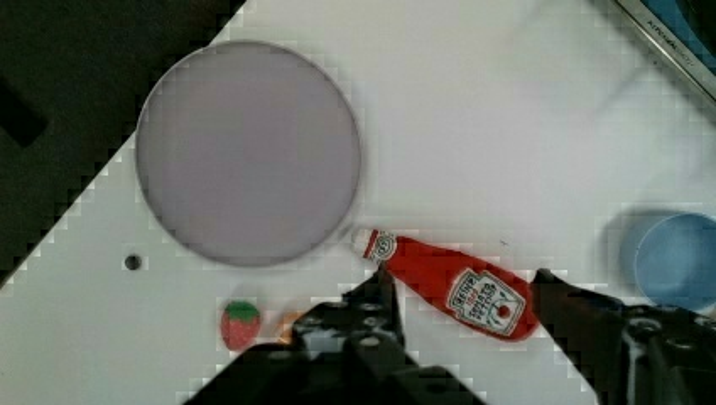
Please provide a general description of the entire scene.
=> A white tabletop is viewed from above, with a dark area beyond its edge at the upper left. On it are a round, greyish-purple plate, a red item with a white cap and a label, a strawberry-like item, a small orange item and a blue cup. Black gripper fingers reach in from the bottom, and part of a metallic and blue object is visible at the upper right.
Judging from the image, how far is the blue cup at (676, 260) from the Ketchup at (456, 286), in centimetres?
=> 26.6 cm
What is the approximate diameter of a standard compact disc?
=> About 12 centimetres.
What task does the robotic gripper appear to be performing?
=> Grasping or placing a red bottle.
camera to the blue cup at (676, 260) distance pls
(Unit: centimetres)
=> 60.3 cm
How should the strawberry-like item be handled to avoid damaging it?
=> Grip it gently, with light pressure.
